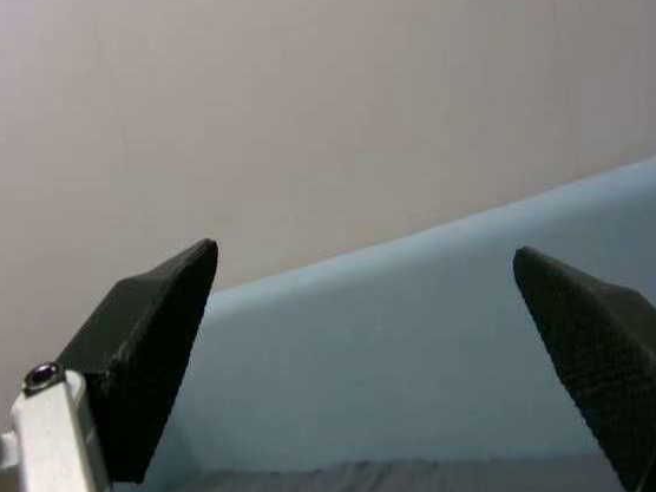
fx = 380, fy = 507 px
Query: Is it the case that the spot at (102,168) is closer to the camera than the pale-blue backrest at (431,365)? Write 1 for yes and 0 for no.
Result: 0
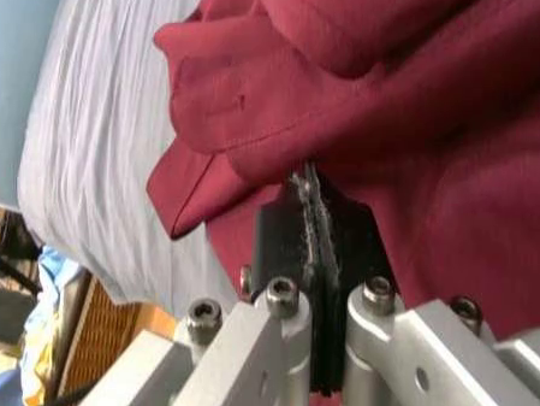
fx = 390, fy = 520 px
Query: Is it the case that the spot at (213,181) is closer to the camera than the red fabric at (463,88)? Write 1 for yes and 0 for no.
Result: 0
